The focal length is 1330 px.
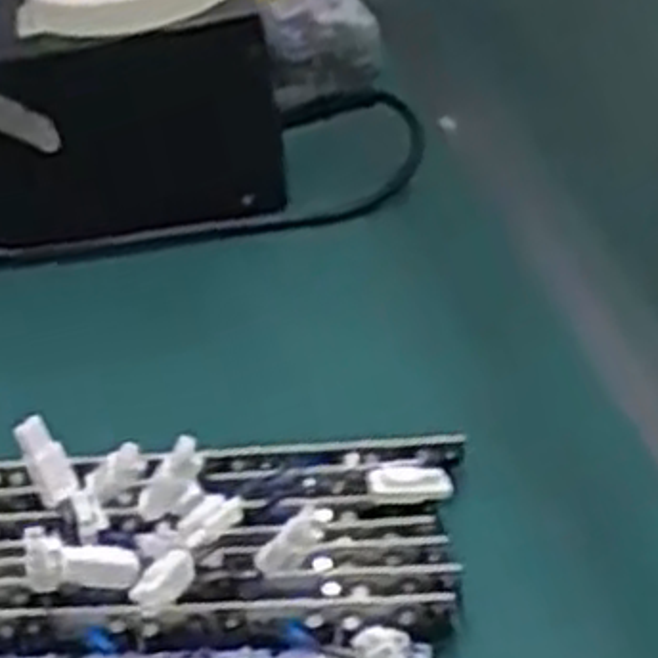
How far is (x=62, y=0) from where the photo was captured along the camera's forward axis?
0.630 meters

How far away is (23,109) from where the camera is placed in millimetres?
613

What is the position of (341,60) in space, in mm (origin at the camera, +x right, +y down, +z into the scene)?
(6, -154, 787)

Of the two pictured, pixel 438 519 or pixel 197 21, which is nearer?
pixel 438 519

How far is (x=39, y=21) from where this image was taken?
0.629 m

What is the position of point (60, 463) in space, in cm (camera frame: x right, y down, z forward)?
(-7.8, 3.9, 38.2)

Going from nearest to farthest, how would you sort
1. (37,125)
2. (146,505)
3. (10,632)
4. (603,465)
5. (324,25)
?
(146,505) → (10,632) → (603,465) → (37,125) → (324,25)

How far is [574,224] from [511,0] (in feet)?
0.937

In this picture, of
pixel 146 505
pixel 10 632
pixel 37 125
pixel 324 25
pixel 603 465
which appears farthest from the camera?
pixel 324 25

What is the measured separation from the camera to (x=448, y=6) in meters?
0.870

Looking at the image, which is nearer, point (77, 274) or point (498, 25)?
point (77, 274)

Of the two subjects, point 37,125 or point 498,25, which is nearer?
point 37,125

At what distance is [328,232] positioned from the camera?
65.9 cm

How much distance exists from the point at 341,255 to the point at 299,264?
2.1cm

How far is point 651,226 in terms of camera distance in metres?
0.646

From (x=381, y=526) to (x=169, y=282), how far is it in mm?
275

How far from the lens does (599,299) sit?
0.623m

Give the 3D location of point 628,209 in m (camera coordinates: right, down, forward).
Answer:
(0.143, -0.056, 0.662)

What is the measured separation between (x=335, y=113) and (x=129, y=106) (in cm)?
10.9

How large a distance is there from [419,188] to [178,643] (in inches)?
12.50

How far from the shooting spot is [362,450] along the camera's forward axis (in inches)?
18.13

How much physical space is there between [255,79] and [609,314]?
20.6 cm

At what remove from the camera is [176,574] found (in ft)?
1.236
